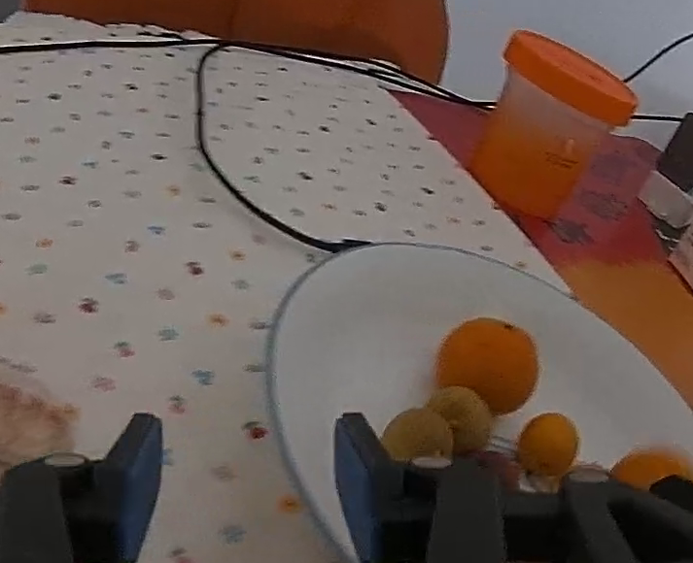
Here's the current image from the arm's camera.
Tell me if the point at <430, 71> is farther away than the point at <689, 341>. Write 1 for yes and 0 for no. 1
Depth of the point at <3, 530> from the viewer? 7.5 centimeters
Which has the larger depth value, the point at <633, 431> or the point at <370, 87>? The point at <370, 87>
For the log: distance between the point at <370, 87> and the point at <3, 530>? 52.4 centimeters
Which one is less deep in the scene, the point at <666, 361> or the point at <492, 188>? The point at <666, 361>
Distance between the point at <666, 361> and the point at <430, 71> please 47.1 centimeters
